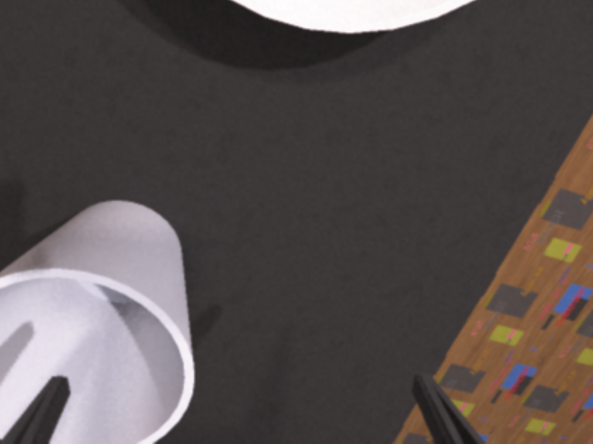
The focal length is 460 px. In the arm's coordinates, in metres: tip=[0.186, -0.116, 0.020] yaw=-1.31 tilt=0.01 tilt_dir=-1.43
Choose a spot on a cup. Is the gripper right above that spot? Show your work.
Cup: pixel (81, 331)
Going straight down, the gripper lands at: (238, 210)
Gap right in the picture ~ -0.071 m
Gap up in the picture ~ -0.048 m
Picture right, in the arm's axes = (cos(yaw), sin(yaw)) = (cos(-1.31), sin(-1.31)) = (0.258, -0.966)
Picture up, in the arm's axes = (-sin(yaw), cos(yaw)) = (0.966, 0.258)
Move = gap right * picture right + gap up * picture up = -0.071 * (0.258, -0.966) + (-0.048) * (0.966, 0.258) = (-0.065, 0.056) m
Target = tip + move = (0.186, -0.116) + (-0.065, 0.056) = (0.121, -0.060) m
Distance to move = sqrt((-0.065)**2 + 0.056**2) = 0.086 m
Lined up (within 0.02 m)? 0.086 >= 0.02, so no
